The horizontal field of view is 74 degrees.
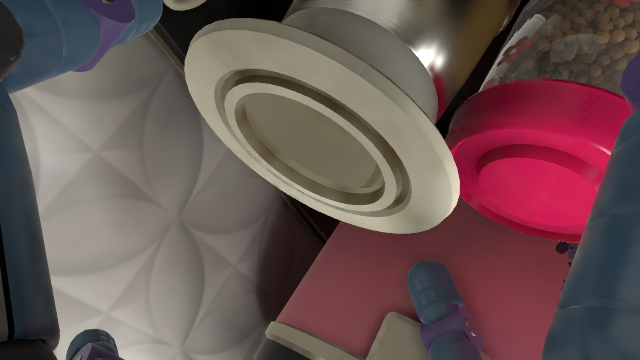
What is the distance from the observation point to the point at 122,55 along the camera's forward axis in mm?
254

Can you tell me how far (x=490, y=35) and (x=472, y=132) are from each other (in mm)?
67

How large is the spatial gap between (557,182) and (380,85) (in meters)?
0.086

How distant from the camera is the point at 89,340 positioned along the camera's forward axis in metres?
0.198

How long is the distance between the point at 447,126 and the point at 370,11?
0.607ft

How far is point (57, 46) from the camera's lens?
3.48 inches

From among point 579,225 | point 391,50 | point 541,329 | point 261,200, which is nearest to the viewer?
point 391,50

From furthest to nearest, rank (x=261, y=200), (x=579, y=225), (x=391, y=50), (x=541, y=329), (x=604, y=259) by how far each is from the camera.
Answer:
(x=261, y=200) → (x=541, y=329) → (x=579, y=225) → (x=391, y=50) → (x=604, y=259)

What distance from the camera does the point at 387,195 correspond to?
178 mm

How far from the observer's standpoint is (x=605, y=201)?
0.214 ft

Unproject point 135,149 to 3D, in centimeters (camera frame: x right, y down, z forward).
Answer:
(-11.7, -1.9, 27.1)

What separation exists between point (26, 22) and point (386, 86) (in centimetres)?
9.0

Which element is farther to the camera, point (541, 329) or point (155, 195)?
point (155, 195)

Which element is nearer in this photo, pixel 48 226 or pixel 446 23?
pixel 446 23

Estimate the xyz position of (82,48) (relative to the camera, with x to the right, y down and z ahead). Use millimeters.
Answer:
(-54, -30, 97)

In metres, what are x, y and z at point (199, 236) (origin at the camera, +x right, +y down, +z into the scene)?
(-0.091, 0.043, 0.322)

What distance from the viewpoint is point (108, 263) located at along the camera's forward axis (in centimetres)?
27.0

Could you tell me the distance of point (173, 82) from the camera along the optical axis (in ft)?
0.929

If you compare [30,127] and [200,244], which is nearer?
[30,127]

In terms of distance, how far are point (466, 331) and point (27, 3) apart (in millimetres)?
181

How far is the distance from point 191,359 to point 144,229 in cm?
12.2

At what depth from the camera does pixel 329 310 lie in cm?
26.4

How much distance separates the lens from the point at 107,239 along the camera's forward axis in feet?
0.875
